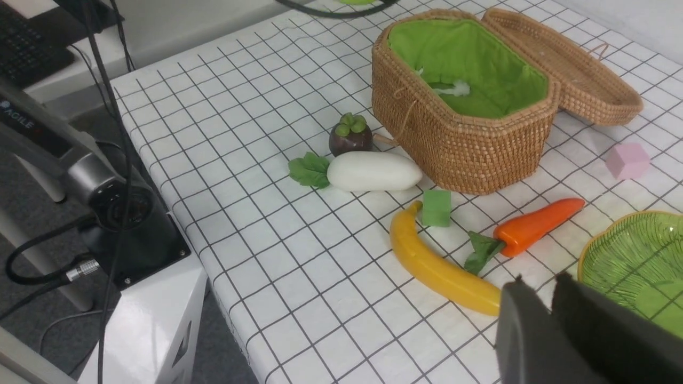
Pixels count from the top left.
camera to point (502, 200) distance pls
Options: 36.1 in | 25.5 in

25.5 in

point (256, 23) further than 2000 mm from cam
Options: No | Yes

No

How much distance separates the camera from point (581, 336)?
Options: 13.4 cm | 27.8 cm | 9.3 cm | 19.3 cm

9.3 cm

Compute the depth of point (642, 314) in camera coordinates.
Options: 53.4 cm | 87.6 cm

53.4 cm

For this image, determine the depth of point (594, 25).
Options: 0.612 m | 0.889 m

0.889 m

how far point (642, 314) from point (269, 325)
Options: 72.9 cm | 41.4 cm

41.4 cm

